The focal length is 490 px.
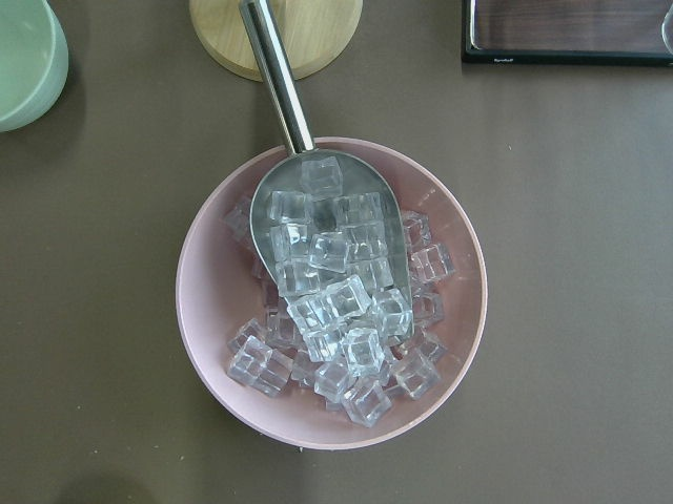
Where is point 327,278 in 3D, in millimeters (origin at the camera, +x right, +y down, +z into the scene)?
(-7, 19, 320)

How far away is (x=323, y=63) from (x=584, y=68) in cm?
22.2

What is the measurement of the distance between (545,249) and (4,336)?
461 mm

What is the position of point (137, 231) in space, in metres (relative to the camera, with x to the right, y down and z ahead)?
(-0.172, -0.016, 0.416)

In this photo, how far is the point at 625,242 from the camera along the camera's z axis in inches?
15.76

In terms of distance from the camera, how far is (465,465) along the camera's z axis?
1.281 ft

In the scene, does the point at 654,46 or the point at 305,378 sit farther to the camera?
the point at 654,46

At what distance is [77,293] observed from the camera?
16.29 inches

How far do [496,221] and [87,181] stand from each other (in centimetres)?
35.1

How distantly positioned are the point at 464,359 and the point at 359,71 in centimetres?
25.8

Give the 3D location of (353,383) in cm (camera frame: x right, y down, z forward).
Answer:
(1.1, 8.9, 32.3)

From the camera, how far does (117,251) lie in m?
0.415

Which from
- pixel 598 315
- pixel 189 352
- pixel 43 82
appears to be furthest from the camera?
pixel 598 315

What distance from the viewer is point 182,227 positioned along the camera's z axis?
415 mm

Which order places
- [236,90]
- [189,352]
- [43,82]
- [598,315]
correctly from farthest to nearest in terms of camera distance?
[236,90] > [598,315] > [43,82] > [189,352]

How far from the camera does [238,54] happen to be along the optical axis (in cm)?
41.4

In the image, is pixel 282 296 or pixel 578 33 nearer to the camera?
pixel 282 296

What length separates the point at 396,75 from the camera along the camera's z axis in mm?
419

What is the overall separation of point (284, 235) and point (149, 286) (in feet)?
0.516

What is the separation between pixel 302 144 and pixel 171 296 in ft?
0.640

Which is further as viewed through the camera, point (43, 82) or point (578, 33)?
point (578, 33)

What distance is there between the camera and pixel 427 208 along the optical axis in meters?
0.348

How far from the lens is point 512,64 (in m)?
0.416
